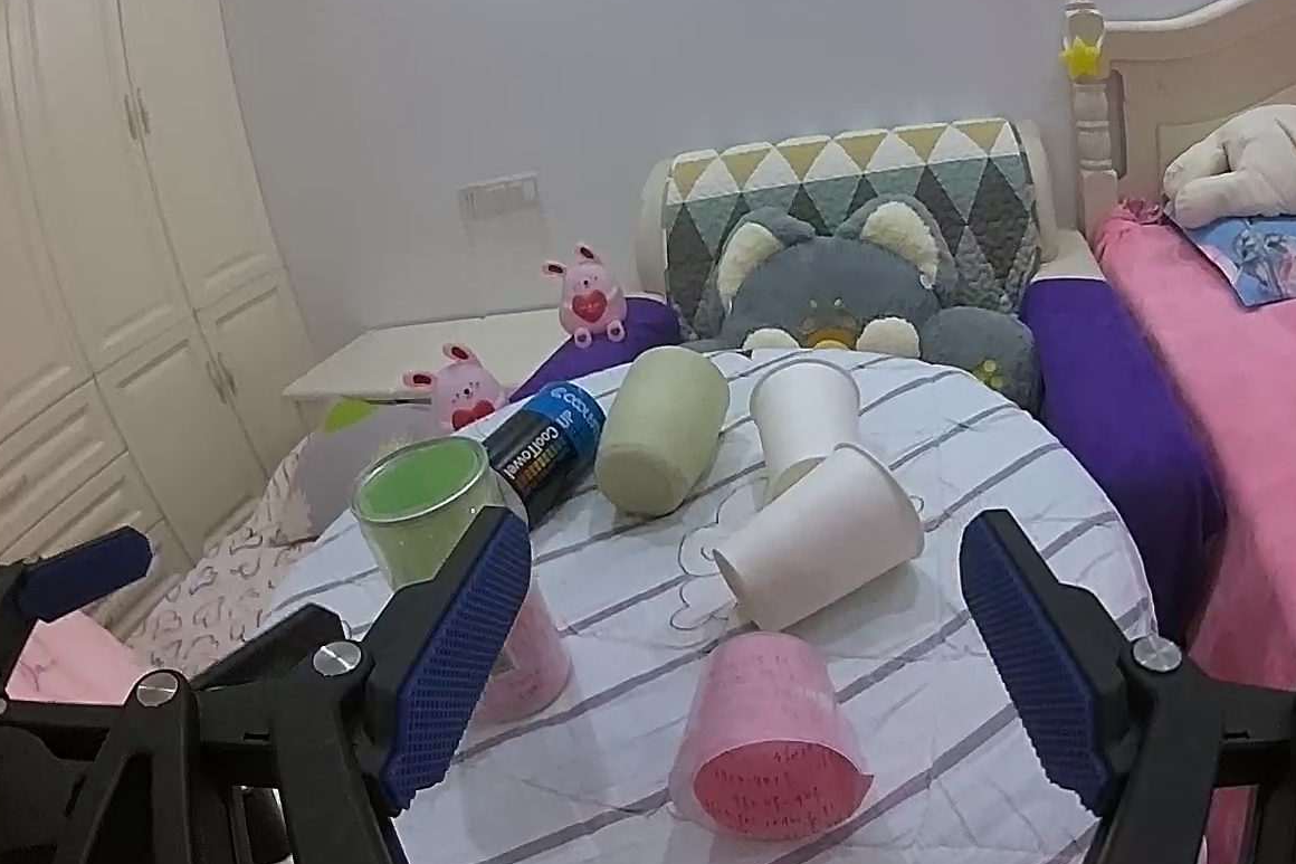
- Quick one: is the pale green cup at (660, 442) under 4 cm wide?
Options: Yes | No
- No
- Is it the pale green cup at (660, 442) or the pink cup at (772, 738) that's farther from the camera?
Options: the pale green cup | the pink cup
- the pale green cup
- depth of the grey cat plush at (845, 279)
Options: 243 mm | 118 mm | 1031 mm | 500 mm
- 1031 mm
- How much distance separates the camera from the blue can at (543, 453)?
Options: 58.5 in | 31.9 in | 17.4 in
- 17.4 in
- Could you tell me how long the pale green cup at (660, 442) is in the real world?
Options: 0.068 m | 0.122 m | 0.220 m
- 0.122 m
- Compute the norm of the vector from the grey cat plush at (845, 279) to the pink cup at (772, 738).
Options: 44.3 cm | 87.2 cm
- 87.2 cm
